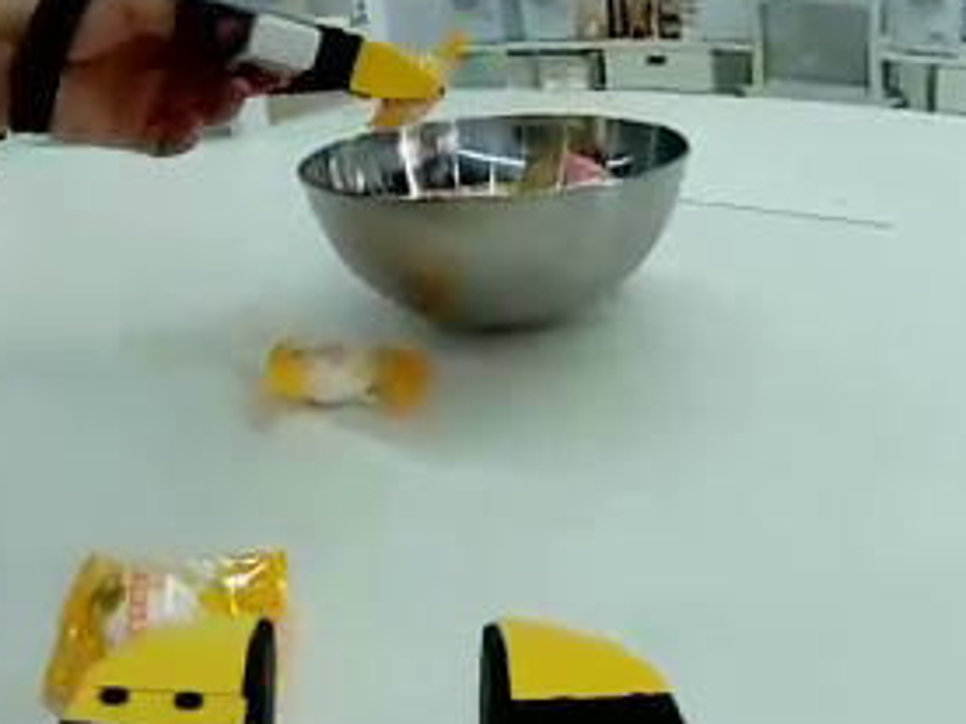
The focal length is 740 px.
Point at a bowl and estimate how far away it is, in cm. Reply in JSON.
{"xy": [495, 222], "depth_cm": 28.8}
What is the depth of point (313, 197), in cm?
33.9
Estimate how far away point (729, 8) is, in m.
2.095
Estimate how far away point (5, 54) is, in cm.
29.7
